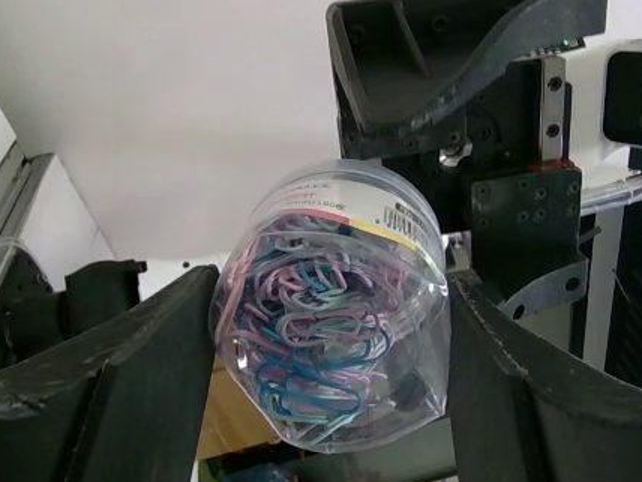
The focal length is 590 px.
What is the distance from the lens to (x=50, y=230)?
74.7 cm

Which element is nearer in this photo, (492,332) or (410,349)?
(492,332)

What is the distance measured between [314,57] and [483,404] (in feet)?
2.402

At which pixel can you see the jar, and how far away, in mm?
[330, 311], 130 mm

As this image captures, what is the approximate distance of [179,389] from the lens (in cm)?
11.7

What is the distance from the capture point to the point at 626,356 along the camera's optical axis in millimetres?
3919

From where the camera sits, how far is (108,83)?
0.767m

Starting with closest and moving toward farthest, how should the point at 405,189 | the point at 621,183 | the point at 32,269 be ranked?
the point at 405,189, the point at 32,269, the point at 621,183

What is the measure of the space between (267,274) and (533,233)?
0.542 ft

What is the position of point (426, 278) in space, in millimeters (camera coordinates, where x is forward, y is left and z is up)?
(129, -23, -8)

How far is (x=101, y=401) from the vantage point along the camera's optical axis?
82 millimetres

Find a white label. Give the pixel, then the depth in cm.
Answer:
(390,218), 14.0 cm

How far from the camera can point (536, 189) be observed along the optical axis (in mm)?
246

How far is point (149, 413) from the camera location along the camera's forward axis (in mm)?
101

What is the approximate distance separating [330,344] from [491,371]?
4.7 centimetres

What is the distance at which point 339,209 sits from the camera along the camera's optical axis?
0.448 ft

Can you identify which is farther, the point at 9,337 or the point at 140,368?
the point at 9,337

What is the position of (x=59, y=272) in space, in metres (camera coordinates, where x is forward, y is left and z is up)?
(0.742, 0.321, -0.038)

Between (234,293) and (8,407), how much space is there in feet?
0.227
